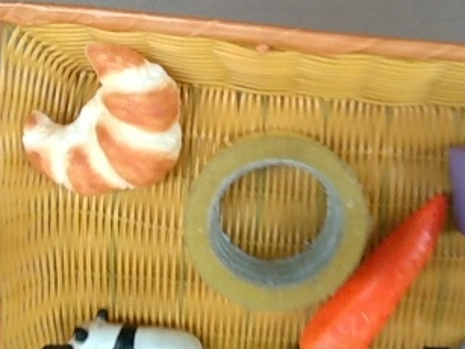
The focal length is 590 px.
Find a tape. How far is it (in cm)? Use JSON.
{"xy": [299, 281], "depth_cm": 37.0}
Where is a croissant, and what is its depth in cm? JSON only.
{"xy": [123, 141], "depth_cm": 34.8}
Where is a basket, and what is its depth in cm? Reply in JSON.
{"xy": [59, 255], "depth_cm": 39.9}
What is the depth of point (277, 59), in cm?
35.4
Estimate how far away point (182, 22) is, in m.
0.332
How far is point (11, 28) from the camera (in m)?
0.340
